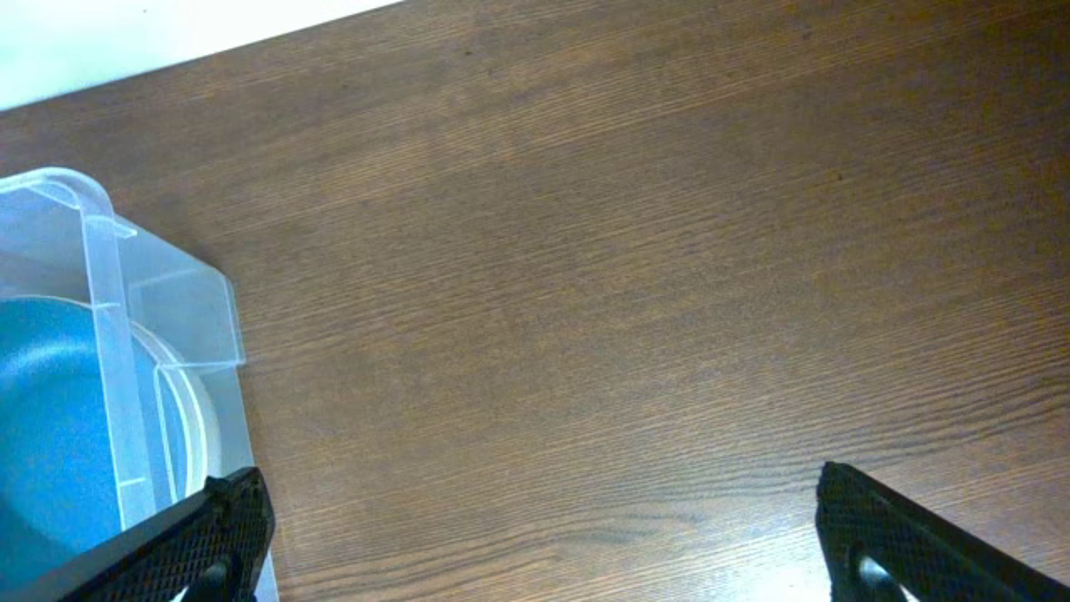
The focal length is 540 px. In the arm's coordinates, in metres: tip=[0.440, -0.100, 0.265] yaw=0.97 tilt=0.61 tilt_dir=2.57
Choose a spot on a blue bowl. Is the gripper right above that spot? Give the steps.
Blue bowl: at (57, 475)
Spot straight below the gripper: (540, 424)
Offset right in the picture: about -0.305 m
Offset up in the picture: about -0.034 m
Picture right, in the arm's axes = (cos(yaw), sin(yaw)) = (cos(0.97), sin(0.97)) = (0.565, 0.825)
Picture up, in the arm's axes = (-sin(yaw), cos(yaw)) = (-0.825, 0.565)
Move = offset right * picture right + offset up * picture up = -0.305 * (0.565, 0.825) + (-0.034) * (-0.825, 0.565) = (-0.144, -0.271) m
Goal = tip + move = (0.440, -0.100) + (-0.144, -0.271) = (0.296, -0.371) m
Distance to move = sqrt((-0.144)^2 + (-0.271)^2) = 0.307 m
Lined up (within 0.02 m)? 0.307 >= 0.02, so no
